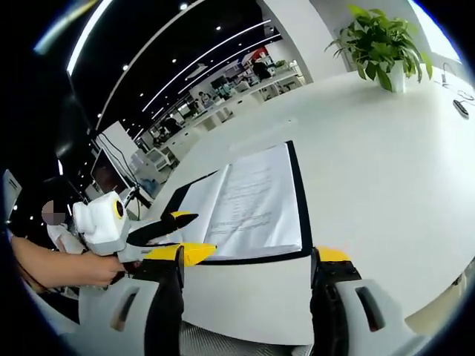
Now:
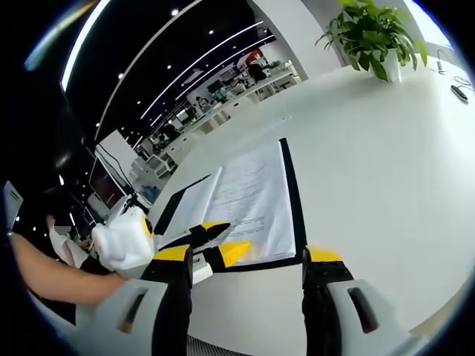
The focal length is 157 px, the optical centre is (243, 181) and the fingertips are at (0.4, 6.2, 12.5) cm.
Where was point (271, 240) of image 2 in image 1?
[279, 235]
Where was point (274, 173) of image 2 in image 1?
[282, 173]
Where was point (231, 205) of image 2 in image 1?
[238, 200]
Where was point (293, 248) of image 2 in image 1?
[299, 242]
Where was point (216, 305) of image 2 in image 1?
[223, 297]
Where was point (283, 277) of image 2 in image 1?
[289, 270]
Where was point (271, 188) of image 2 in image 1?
[278, 188]
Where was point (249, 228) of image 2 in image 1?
[257, 223]
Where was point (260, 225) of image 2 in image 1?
[267, 220]
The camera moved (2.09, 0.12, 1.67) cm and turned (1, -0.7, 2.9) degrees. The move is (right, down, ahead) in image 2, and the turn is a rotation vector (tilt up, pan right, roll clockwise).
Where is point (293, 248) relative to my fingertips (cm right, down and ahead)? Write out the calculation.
In image 1: (299, 242)
Lens distortion: too large to triangulate
Depth: about 16.8 cm
Right of the camera: about 5.9 cm
Down from the camera: about 7.9 cm
From the fingertips = (right, down, depth) - fingertips = (5.9, 7.9, 16.8) - (0.4, 6.2, 12.5) = (5.5, 1.7, 4.3) cm
If I closed now, would that point be between the fingertips? no
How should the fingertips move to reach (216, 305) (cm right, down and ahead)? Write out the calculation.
In image 1: (223, 297)
Lens distortion: too large to triangulate
Depth: about 16.3 cm
Right of the camera: about -3.8 cm
Down from the camera: about 17.2 cm
From the fingertips = (right, down, depth) - fingertips = (-3.8, 17.2, 16.3) - (0.4, 6.2, 12.5) = (-4.2, 11.0, 3.8) cm
If I closed now, would that point be between the fingertips? no
